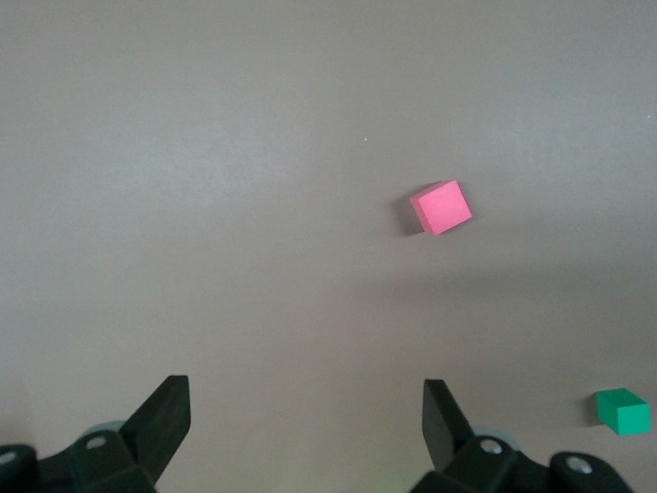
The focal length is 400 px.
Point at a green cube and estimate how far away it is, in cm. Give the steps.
Position in the image: (622, 411)
Opposite edges: (619, 388), (625, 436)
Apparent span = sqrt((625 - 619)**2 + (436 - 388)**2) = 48 px
Real span ~ 7.4 cm
Distance from the camera = focal length * real span / apparent span = 400 * 7.4 / 48 = 61.7 cm
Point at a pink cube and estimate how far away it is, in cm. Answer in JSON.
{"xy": [441, 206], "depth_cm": 56.5}
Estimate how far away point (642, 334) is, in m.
0.66
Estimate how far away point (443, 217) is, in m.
0.57
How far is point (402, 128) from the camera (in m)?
0.61
